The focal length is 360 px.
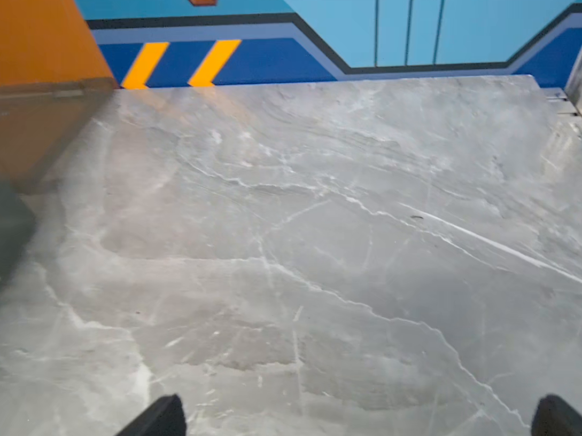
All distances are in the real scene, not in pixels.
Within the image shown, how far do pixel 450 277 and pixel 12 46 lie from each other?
21.00 inches

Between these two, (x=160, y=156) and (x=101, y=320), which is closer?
(x=101, y=320)

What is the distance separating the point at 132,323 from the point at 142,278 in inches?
1.39

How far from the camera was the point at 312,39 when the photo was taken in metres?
0.416

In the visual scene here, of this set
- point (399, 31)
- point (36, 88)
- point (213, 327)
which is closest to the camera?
point (213, 327)

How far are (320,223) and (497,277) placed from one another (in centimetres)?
14.8

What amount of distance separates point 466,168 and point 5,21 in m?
0.517

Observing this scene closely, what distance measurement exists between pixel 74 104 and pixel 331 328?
0.411 meters

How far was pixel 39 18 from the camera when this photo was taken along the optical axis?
1.459 feet

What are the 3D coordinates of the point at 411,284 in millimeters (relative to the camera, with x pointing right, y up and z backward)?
(93, -47, -262)

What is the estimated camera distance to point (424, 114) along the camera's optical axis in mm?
383

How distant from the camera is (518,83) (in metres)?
0.394

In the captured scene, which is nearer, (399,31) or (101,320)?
(101,320)

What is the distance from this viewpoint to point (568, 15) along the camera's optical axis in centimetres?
35.2

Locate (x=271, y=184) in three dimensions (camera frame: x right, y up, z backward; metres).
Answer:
(-0.015, 0.030, -0.350)

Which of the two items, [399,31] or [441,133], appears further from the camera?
[399,31]

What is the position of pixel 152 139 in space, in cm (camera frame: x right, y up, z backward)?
(-14.2, 8.0, -41.9)

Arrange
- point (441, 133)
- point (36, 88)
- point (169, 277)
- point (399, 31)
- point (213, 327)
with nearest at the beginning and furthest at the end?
point (213, 327), point (169, 277), point (441, 133), point (399, 31), point (36, 88)

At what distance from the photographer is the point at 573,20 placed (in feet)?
1.163

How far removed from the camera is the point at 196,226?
1.089 feet

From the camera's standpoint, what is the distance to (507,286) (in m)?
0.247

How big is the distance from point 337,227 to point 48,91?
0.411 m

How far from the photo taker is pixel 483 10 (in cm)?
36.5
